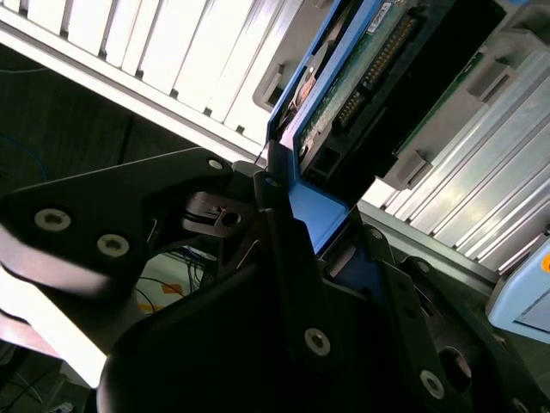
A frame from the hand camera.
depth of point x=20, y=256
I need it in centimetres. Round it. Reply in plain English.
The depth of point x=20, y=256 is 7 centimetres.

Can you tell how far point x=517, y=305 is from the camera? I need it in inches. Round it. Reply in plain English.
Point x=517, y=305 is at a depth of 17 inches.

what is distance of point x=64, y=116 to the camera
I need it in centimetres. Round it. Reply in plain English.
Point x=64, y=116 is at a depth of 123 centimetres.

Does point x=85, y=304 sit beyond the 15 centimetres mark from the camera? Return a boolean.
false

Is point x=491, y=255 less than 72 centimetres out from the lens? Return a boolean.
true

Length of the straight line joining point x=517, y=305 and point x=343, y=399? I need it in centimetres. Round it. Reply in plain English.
The direct distance between point x=517, y=305 and point x=343, y=399 works out to 49 centimetres.

